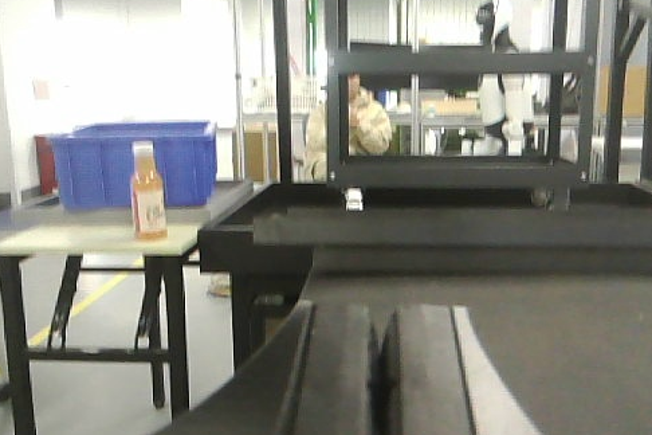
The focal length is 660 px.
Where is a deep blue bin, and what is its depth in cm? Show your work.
Pixel: (134, 163)
Opposite edges: (56, 167), (215, 162)
Size in the image = √((215 − 56)² + (167 − 162)²) = 159 px
Real size ≈ 31.6 cm
Distance from the camera = focal length × real size / size in the image = 660 × 31.6 / 159 = 131.2 cm
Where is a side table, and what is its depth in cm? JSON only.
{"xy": [102, 239], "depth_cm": 125.2}
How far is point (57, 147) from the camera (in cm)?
136.2
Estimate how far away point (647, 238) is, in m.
0.937
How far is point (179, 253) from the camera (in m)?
1.226
